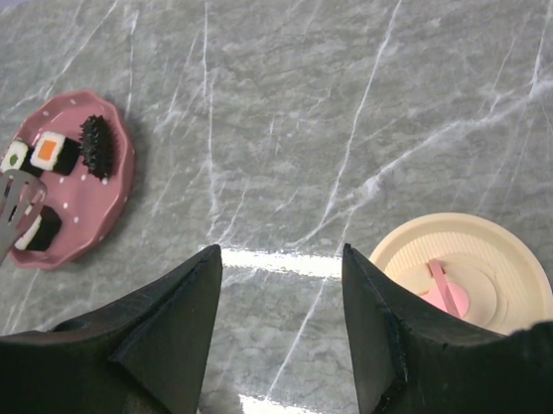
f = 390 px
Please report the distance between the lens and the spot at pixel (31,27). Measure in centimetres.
roughly 54.7 centimetres

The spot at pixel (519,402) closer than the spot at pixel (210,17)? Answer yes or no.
yes

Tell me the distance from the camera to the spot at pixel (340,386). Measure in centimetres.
roughly 27.5 centimetres

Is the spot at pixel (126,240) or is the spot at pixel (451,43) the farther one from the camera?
the spot at pixel (126,240)

